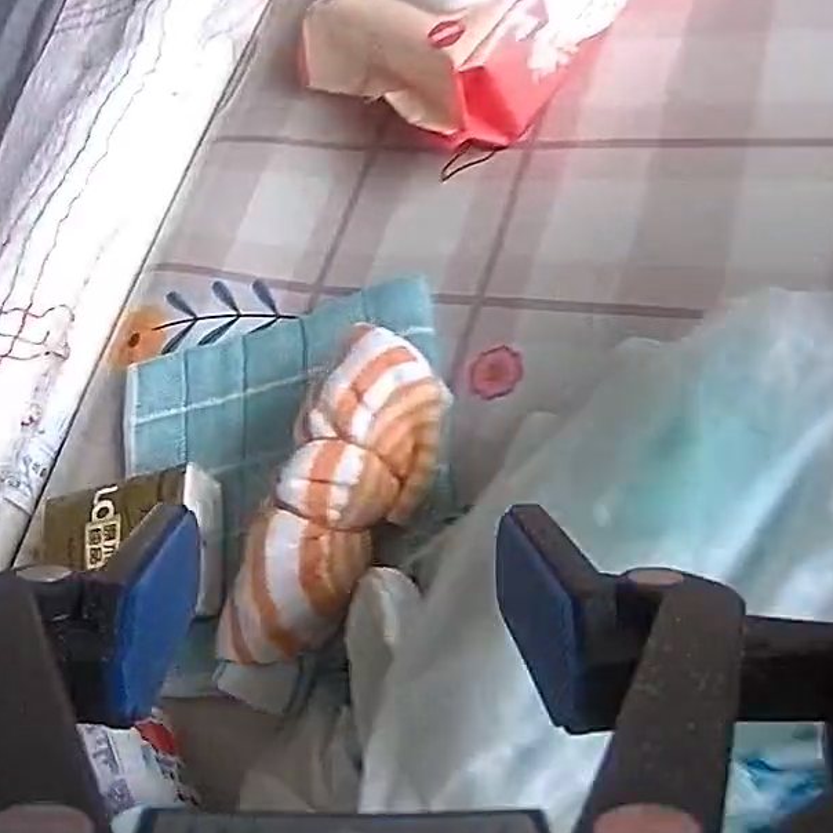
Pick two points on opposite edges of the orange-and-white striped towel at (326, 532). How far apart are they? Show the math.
True size: about 11.2 cm
Endpoints: (265, 664), (413, 346)
Apparent size = sqrt((413 - 265)^2 + (664 - 346)^2) = 351 px
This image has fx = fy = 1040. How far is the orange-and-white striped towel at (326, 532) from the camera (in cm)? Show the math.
Depth = focal length * true size / apparent size = 1040 * 11.2 / 351 = 33.2 cm
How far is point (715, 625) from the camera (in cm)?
8.4
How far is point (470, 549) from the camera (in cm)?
23.1
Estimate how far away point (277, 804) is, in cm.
25.2
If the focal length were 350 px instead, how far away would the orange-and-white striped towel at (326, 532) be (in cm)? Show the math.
Depth = focal length * true size / apparent size = 350 * 11.2 / 351 = 11.2 cm
